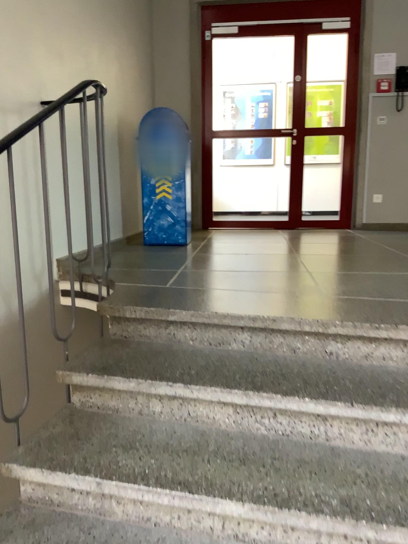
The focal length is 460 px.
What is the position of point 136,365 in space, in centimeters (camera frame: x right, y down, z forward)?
(-24, 36, 165)

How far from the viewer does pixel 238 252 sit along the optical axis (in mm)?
3141

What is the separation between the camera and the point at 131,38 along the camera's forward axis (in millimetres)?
4086

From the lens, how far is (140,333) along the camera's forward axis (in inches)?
74.3

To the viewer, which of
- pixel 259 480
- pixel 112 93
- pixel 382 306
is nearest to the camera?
pixel 259 480

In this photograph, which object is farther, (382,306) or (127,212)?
(127,212)

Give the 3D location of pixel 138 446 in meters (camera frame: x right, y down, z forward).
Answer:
(-0.20, 0.56, 1.42)

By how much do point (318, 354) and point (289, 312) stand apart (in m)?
0.20

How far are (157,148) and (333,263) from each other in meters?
1.74

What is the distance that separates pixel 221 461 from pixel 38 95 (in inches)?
77.0

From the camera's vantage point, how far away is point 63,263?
8.82 ft

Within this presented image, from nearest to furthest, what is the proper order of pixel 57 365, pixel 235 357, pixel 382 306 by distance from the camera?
pixel 235 357 < pixel 382 306 < pixel 57 365

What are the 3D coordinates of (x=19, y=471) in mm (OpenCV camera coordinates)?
(-548, 613, 1356)

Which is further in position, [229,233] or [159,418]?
[229,233]

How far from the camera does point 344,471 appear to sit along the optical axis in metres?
1.29

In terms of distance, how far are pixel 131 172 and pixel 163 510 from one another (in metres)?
2.92

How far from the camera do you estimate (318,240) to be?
12.3ft

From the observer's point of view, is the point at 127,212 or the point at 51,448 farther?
the point at 127,212

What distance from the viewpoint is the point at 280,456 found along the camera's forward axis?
1.36m

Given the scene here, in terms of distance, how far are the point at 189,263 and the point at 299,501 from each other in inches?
69.5

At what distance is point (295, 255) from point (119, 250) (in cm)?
127

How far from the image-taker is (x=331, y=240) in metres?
3.72

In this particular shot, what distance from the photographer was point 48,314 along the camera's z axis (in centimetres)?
212
